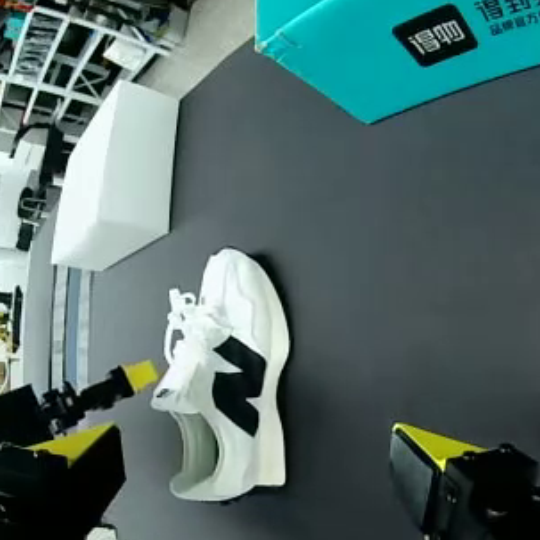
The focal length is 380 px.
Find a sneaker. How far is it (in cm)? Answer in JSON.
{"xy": [218, 389], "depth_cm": 36.8}
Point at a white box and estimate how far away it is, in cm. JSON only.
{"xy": [114, 204], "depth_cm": 58.2}
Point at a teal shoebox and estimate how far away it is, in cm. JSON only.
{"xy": [364, 43], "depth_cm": 23.8}
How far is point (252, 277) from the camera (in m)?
0.416
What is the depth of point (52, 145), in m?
3.091
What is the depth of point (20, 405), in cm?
25.6
